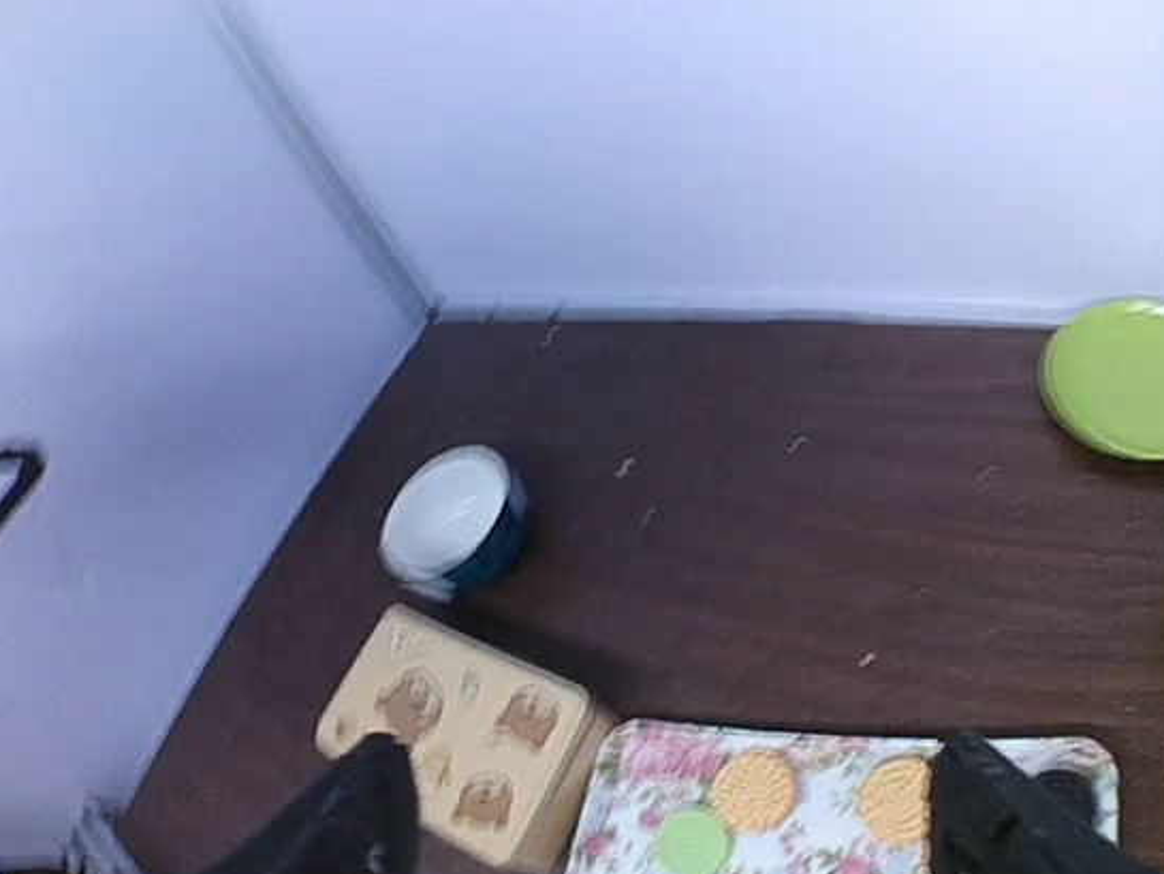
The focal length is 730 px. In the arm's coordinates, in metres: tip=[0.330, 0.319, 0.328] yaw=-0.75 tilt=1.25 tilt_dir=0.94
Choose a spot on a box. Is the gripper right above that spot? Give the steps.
Box: pixel (502, 736)
Spot straight below the gripper: below the image
Offset right in the image ≈ -0.200 m
Offset up in the image ≈ 0.114 m
Image right, in the arm's axes = (cos(yaw), sin(yaw)) = (cos(-0.75), sin(-0.75)) = (0.732, -0.682)
Image up, in the arm's axes = (-sin(yaw), cos(yaw)) = (0.682, 0.732)
Move = offset right × image right + offset up × image up = -0.200 × (0.732, -0.682) + 0.114 × (0.682, 0.732) = (-0.069, 0.220) m
Target = tip + move = (0.330, 0.319) + (-0.069, 0.220) = (0.261, 0.539) m
Distance to move = √((-0.069)² + 0.220²) = 0.231 m
Lined up (within 0.02 m)? 0.231 ≥ 0.02, so no
